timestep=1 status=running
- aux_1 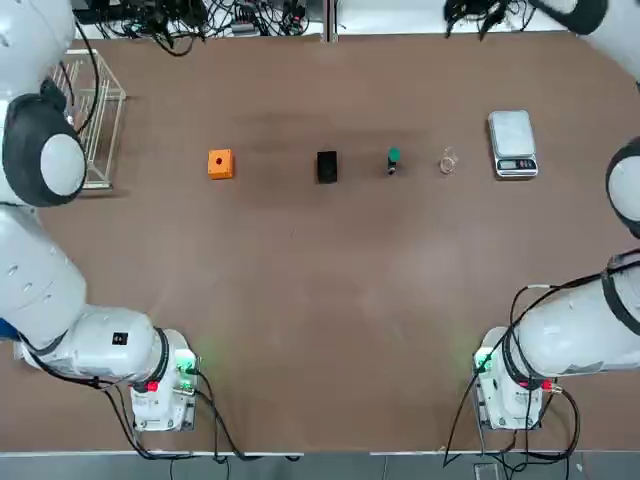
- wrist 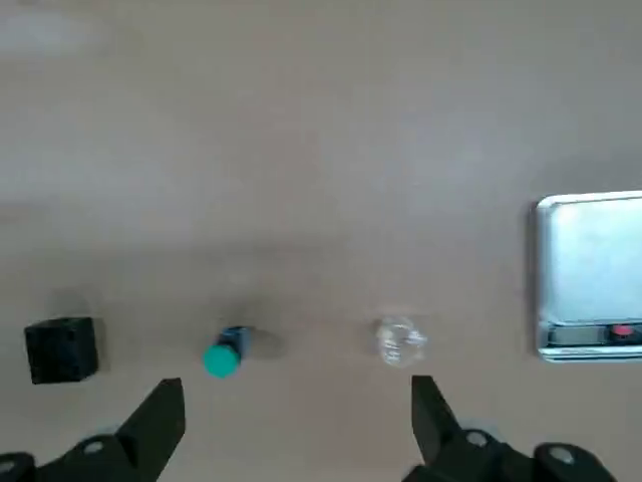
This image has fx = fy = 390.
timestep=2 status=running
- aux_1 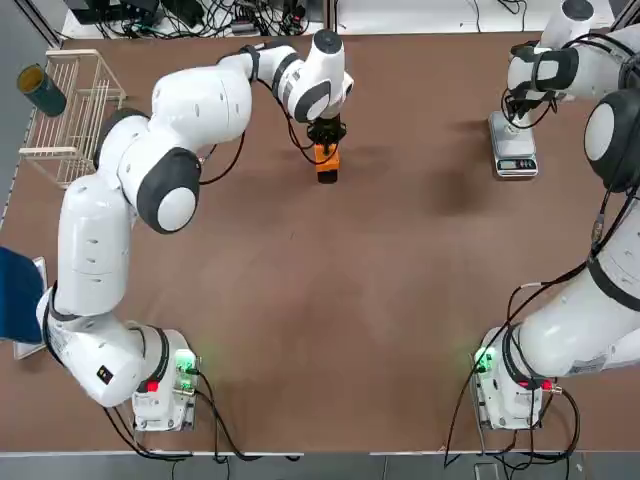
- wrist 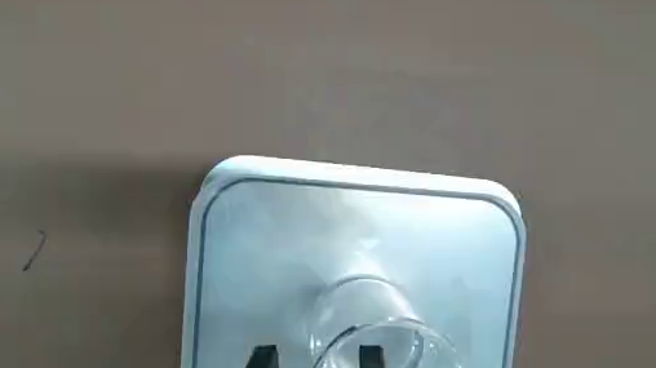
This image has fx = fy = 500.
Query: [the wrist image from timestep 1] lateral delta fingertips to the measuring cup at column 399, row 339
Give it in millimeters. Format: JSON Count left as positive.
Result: {"left_mm": -106}
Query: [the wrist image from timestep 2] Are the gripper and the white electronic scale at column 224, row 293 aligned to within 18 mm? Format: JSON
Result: {"estimate": false}
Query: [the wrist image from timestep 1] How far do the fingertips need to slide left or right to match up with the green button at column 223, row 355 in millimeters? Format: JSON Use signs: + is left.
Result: {"left_mm": 103}
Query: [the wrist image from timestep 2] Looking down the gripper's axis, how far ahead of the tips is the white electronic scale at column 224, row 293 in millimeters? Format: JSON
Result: {"estimate_mm": 51}
